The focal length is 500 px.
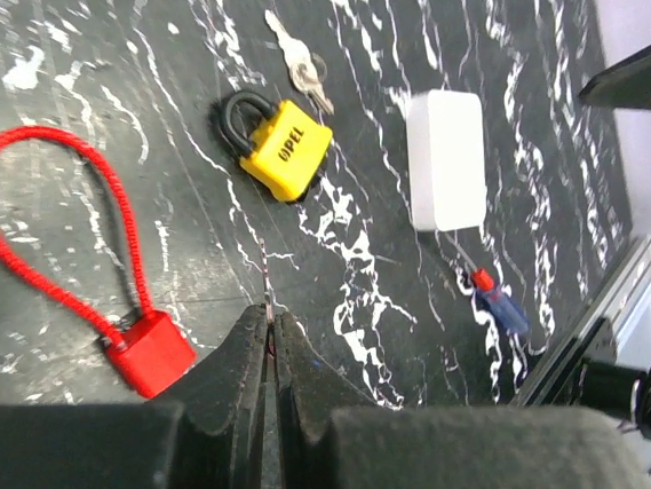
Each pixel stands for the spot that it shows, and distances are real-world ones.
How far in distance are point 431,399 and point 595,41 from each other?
488 millimetres

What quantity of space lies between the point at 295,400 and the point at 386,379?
12.34 inches

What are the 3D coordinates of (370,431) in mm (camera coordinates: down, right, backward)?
(12, 3, -33)

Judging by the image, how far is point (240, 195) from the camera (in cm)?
28.7

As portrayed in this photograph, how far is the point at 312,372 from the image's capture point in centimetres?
9.3

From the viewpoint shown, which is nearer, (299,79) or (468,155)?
(299,79)

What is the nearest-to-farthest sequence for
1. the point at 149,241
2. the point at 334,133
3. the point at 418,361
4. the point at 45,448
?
the point at 45,448 → the point at 149,241 → the point at 334,133 → the point at 418,361

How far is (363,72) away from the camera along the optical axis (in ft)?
1.17

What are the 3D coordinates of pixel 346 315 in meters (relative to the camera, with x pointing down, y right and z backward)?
(0.050, 0.013, -0.347)

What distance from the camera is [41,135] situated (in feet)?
0.69

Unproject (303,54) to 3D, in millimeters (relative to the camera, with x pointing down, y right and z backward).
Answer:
(-120, -15, -317)

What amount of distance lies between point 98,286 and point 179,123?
9.6cm

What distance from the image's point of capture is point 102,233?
0.23 meters

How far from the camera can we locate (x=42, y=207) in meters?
0.21

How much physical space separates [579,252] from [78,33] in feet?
1.88

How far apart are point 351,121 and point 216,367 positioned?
280 millimetres

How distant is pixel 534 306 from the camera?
53.7 centimetres

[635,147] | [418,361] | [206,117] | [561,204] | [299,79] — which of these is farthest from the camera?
[635,147]

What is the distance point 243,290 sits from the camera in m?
0.29

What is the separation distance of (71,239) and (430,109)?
265mm

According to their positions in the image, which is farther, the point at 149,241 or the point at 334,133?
the point at 334,133

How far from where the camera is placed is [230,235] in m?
0.28

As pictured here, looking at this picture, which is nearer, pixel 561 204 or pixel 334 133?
pixel 334 133
